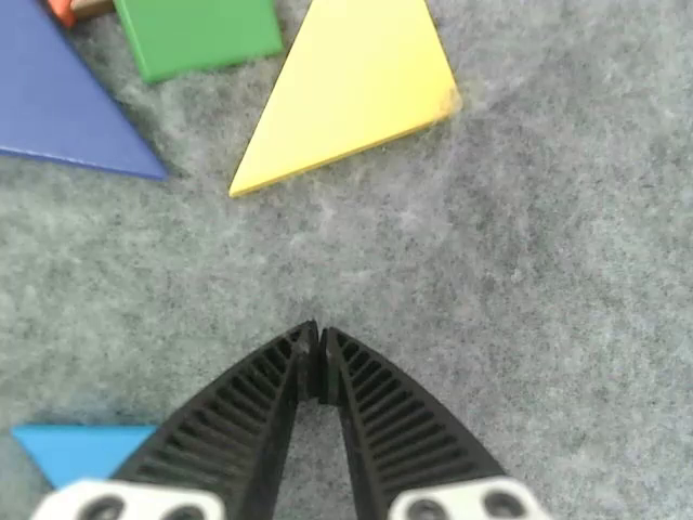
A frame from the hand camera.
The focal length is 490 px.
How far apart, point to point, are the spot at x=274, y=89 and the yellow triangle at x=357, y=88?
0.023 m
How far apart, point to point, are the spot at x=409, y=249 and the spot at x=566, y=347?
0.061 m
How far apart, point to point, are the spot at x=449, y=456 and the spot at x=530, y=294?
0.080 m
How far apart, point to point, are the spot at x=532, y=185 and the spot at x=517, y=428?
0.074 m
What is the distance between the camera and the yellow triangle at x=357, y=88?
0.135 m
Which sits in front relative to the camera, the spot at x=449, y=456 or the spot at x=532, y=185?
the spot at x=449, y=456
